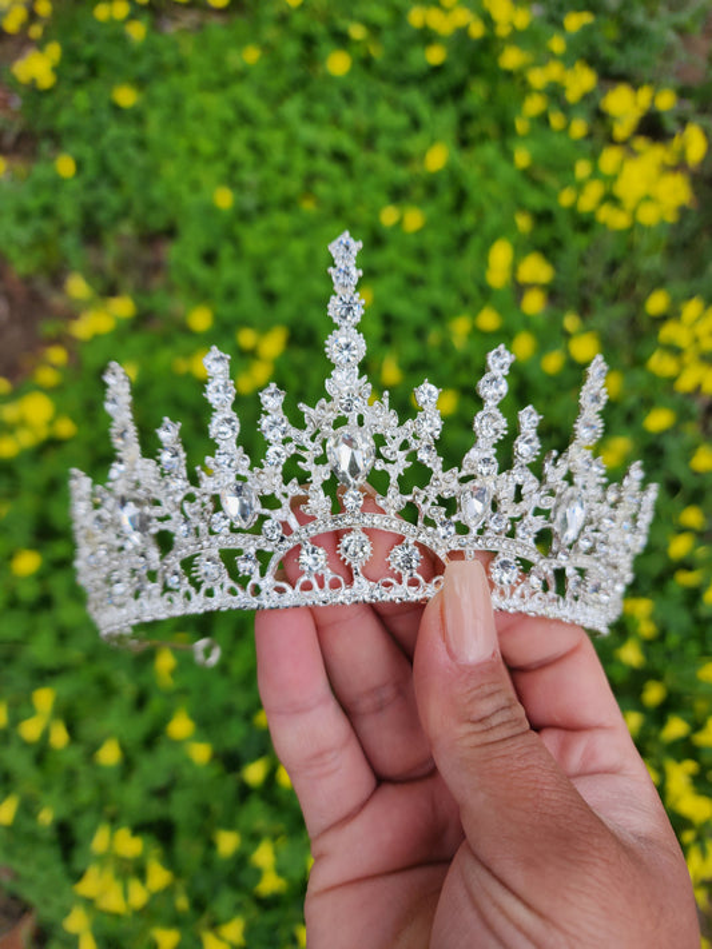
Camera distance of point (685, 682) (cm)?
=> It's roughly 29.3 centimeters from the lens.
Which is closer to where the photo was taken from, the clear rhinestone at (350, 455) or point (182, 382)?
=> The clear rhinestone at (350, 455), I think.
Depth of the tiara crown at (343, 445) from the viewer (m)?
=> Roughly 0.208 meters.
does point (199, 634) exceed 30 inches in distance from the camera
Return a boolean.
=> False
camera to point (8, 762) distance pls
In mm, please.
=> Its depth is about 291 millimeters.
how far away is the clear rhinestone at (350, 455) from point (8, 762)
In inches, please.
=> Approximately 6.7 inches.
